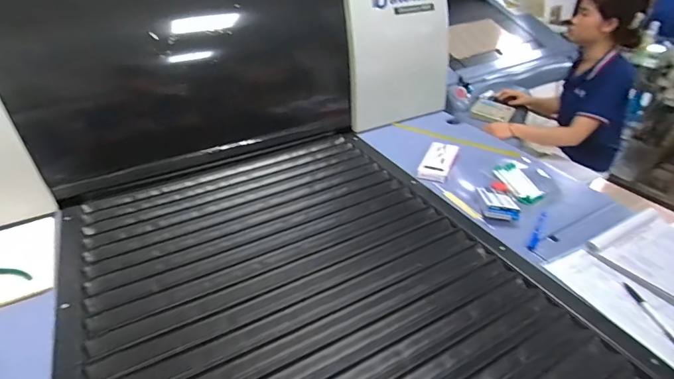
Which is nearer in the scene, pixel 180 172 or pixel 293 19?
pixel 180 172

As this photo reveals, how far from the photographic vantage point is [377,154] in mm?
1071

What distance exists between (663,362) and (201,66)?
1.742 m

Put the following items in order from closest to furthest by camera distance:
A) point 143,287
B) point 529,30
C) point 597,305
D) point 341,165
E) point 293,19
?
1. point 597,305
2. point 143,287
3. point 341,165
4. point 293,19
5. point 529,30

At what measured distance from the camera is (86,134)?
1.790 meters

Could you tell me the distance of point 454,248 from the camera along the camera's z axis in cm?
76.5

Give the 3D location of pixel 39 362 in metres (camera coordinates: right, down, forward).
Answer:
(-0.445, 0.259, 0.572)

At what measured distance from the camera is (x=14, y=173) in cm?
81.4

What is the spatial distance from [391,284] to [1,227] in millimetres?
842

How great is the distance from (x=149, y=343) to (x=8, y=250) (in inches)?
15.37

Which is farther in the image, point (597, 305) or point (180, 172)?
point (180, 172)

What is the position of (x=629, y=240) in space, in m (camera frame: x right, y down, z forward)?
(0.583, 0.103, 0.762)

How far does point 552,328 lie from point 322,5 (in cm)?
96.5

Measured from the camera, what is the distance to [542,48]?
2327mm

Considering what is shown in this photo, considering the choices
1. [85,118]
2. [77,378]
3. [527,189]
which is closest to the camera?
[77,378]

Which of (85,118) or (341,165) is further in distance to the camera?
(85,118)

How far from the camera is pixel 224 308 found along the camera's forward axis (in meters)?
0.661

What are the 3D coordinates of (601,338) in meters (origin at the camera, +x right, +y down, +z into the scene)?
(0.415, 0.235, 0.599)

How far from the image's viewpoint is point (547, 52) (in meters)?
2.285

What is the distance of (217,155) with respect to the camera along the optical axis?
1.024 m

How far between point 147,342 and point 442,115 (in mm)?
1019

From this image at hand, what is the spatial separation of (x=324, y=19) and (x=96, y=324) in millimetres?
936

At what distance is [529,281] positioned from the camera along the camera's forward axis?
696 mm
